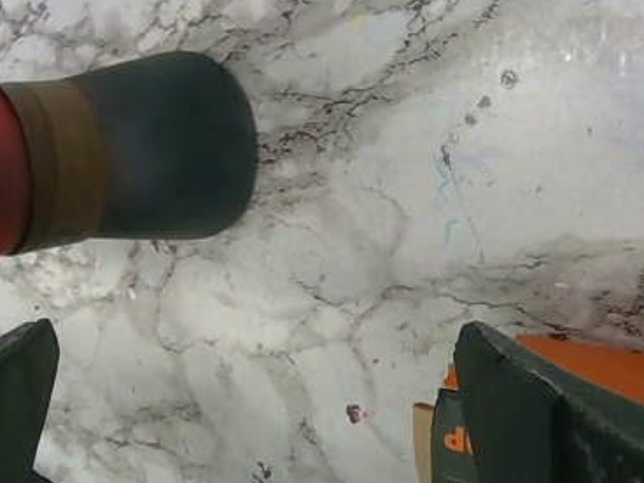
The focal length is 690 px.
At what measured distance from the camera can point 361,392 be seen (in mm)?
296

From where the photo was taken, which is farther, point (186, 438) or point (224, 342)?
point (186, 438)

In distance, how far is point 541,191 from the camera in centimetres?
22.6

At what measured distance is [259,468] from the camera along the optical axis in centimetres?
35.4

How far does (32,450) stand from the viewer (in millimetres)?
132

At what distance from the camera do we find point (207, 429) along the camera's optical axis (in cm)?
38.1

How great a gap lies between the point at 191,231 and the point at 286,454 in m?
0.120

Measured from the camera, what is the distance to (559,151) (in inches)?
8.65

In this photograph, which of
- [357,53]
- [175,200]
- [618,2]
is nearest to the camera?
[618,2]

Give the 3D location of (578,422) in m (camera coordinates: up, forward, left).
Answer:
(-0.024, 0.091, -0.033)

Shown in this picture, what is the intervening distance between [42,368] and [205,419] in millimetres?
253

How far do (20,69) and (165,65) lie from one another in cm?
20.7

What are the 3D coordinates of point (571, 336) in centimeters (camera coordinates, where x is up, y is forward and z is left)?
(-3.1, 22.8, -8.1)

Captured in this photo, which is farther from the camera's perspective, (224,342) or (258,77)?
(224,342)

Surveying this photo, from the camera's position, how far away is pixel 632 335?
0.704ft

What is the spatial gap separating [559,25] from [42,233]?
193mm

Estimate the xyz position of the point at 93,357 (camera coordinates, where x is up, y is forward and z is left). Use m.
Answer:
(-0.080, 0.459, 0.156)

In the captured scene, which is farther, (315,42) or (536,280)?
(315,42)

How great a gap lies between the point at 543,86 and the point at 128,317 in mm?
290

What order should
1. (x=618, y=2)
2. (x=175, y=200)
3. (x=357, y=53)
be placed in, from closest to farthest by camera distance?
(x=618, y=2)
(x=357, y=53)
(x=175, y=200)

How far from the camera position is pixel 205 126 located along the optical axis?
0.292 meters

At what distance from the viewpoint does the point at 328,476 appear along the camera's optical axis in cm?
32.0

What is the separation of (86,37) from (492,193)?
268 mm
